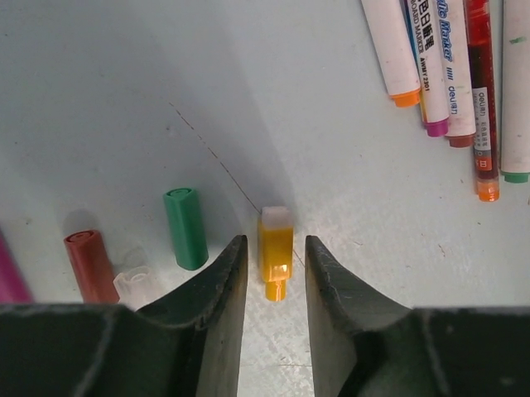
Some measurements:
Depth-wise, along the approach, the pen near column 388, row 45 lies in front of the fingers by 5.0 cm.
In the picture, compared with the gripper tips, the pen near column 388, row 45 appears higher.
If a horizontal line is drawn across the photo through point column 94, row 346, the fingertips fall above it.
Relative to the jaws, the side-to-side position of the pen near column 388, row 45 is 4.3 cm right.
